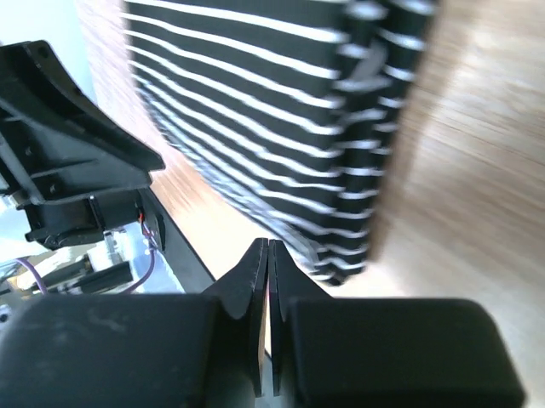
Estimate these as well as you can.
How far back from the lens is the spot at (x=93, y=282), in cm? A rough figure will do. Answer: It's 93 cm away.
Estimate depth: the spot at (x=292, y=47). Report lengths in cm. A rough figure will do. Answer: Roughly 11 cm.
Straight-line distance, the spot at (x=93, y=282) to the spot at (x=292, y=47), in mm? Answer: Best guess: 1012 mm.
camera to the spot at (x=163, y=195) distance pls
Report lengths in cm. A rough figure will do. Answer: That's 44 cm.
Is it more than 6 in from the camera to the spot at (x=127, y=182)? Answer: Yep
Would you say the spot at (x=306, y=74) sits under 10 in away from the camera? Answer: Yep
